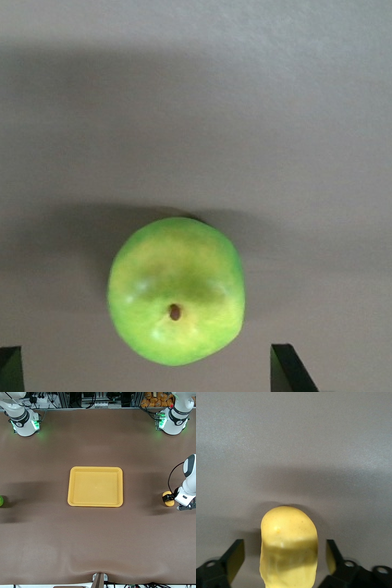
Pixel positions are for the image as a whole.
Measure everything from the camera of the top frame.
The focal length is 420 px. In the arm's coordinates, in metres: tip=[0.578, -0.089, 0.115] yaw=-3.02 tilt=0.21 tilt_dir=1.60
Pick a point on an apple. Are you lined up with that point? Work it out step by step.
Apple: pixel (176, 292)
Spot straight below the gripper: (154, 284)
Error right in the image: about 0.012 m
Error up in the image: about -0.004 m
Image right, in the arm's axes = (cos(yaw), sin(yaw)) = (cos(-3.02), sin(-3.02)) = (-0.993, -0.121)
Image up, in the arm's axes = (-sin(yaw), cos(yaw)) = (0.121, -0.993)
Move = error right * image right + error up * image up = 0.012 * (-0.993, -0.121) + (-0.004) * (0.121, -0.993) = (-0.012, 0.003) m
New position = tip + move = (0.578, -0.089) + (-0.012, 0.003) = (0.566, -0.086) m
Length of the move = sqrt((-0.012)^2 + 0.003^2) = 0.012 m
Lined up (within 0.02 m)? 0.012 < 0.02, so yes
